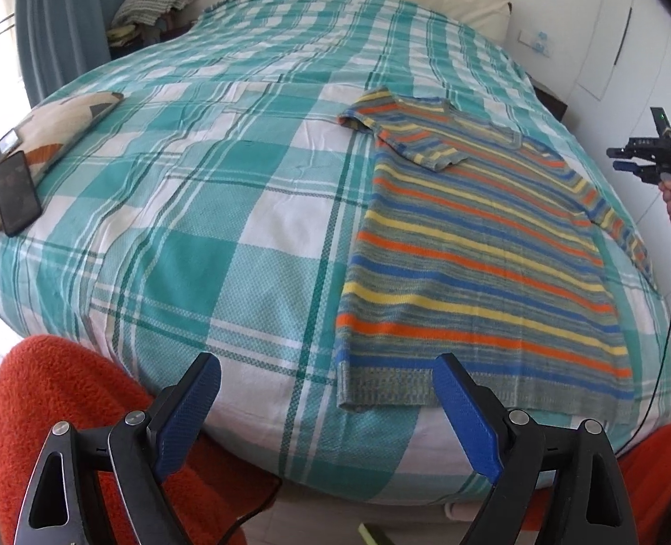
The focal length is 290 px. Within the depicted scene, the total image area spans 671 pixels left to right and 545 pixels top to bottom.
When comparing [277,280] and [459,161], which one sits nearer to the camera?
[277,280]

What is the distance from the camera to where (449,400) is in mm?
94

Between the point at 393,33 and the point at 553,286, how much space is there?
130.1cm

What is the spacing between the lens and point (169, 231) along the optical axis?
24.9cm

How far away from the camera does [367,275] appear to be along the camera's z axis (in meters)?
0.240

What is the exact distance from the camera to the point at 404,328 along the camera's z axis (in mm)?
218

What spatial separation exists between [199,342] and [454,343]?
201 mm

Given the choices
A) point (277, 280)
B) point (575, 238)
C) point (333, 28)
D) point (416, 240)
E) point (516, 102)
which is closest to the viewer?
point (277, 280)

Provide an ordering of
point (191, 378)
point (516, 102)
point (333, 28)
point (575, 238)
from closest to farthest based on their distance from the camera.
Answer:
point (191, 378), point (575, 238), point (516, 102), point (333, 28)

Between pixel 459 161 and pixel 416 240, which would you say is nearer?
pixel 416 240

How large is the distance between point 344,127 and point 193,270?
293 millimetres

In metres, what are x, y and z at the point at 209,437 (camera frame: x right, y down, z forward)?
(-0.111, 0.148, 0.216)

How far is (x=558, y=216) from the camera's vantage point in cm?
33.6

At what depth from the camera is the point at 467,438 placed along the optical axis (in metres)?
0.075

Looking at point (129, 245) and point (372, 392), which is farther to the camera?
point (129, 245)

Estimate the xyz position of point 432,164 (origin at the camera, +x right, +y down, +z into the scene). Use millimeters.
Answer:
(123, -136, 340)

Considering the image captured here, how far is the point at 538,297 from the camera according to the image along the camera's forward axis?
24.6cm

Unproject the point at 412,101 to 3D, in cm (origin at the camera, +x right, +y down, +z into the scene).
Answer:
(14.8, -32.2, 47.5)

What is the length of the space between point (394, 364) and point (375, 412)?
0.039 metres

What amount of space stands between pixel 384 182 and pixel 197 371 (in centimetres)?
26.9

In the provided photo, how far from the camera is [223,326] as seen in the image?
214 mm

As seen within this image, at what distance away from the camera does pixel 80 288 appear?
20.8cm

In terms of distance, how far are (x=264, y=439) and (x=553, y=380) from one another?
262 millimetres
